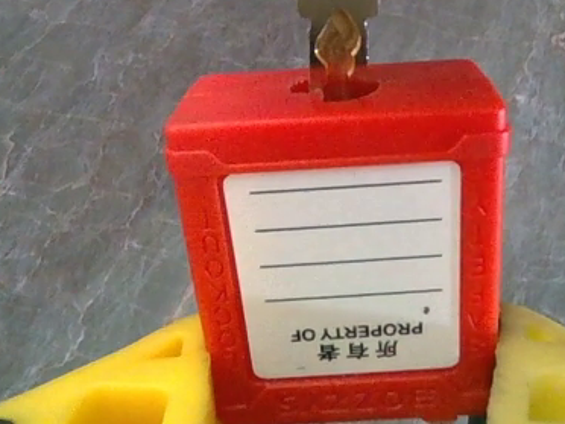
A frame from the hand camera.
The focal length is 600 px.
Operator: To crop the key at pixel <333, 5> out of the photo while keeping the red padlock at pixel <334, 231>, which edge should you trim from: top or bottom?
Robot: top
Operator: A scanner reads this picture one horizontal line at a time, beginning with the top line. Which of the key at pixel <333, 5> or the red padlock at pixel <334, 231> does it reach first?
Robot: the key
